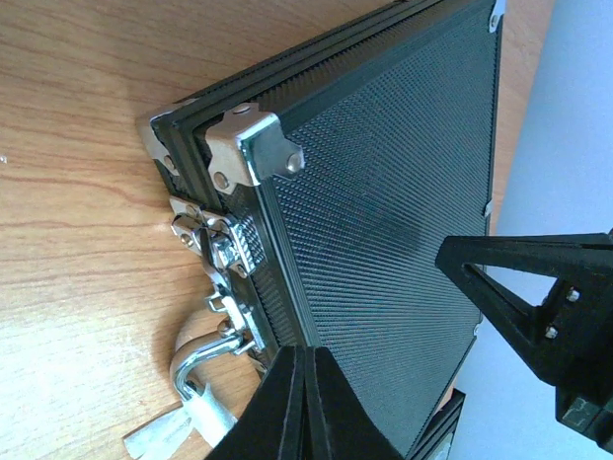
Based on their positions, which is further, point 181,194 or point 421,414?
point 421,414

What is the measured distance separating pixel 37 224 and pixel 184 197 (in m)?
0.049

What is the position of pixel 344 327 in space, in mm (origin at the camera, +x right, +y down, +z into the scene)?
(17, 44, 175)

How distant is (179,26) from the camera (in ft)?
0.481

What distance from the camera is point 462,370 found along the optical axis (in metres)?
0.678

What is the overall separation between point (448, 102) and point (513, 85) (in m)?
0.339

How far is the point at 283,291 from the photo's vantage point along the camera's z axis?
0.140m

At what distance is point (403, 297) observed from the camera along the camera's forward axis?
21.9 centimetres

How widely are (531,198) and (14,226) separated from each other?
64.8 cm

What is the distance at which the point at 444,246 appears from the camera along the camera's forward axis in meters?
0.208

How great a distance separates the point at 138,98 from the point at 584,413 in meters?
0.217

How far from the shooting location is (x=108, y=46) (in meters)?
0.130

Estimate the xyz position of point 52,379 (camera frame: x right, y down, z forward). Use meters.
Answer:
(-0.096, 0.057, 0.143)

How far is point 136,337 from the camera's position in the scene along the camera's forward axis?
0.166m

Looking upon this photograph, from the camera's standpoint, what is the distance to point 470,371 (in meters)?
0.671

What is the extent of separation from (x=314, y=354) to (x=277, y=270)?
2.07 inches

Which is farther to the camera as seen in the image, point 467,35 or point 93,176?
point 467,35

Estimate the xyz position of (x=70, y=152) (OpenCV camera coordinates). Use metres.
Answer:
(-0.080, -0.026, 0.129)

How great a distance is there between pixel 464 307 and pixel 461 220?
0.316ft

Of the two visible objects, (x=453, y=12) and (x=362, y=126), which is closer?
(x=362, y=126)

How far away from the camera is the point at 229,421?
205 millimetres

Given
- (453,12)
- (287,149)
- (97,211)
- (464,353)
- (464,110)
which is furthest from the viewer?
(464,353)

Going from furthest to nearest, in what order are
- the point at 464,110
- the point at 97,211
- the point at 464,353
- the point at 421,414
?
the point at 464,353, the point at 421,414, the point at 464,110, the point at 97,211
